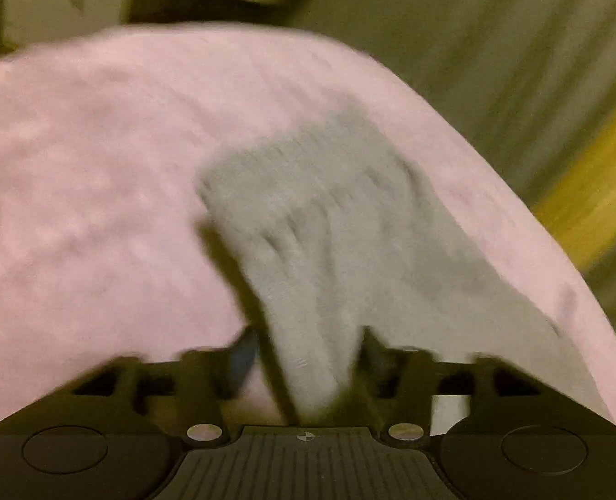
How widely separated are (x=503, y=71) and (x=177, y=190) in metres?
1.230

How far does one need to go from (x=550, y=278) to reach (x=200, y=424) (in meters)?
0.470

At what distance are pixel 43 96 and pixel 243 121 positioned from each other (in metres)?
0.174

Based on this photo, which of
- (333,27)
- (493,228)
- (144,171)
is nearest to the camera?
(144,171)

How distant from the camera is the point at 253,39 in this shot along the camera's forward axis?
1.250 feet

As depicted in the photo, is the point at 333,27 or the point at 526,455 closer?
the point at 526,455

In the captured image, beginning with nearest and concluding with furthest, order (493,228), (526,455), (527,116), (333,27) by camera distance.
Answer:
(526,455)
(493,228)
(527,116)
(333,27)

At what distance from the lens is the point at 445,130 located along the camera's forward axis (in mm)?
486

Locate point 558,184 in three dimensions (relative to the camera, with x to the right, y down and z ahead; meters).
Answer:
(0.914, -0.246, 0.992)

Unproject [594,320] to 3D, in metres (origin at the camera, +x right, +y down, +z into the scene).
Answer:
(0.461, 0.111, 0.398)

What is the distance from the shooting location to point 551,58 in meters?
0.803

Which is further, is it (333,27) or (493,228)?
(333,27)

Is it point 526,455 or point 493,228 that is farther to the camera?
point 493,228

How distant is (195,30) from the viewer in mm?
338

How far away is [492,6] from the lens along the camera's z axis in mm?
836

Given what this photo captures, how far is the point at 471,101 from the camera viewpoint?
1081mm

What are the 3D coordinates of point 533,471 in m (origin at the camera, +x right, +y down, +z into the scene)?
(0.041, 0.040, 0.042)

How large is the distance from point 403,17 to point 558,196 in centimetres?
90.1

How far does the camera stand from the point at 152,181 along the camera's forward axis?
0.628 feet

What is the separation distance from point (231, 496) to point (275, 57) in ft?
1.400

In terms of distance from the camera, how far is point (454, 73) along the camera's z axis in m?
1.069

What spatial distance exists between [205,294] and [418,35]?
1.329m

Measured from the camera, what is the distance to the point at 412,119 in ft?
1.464
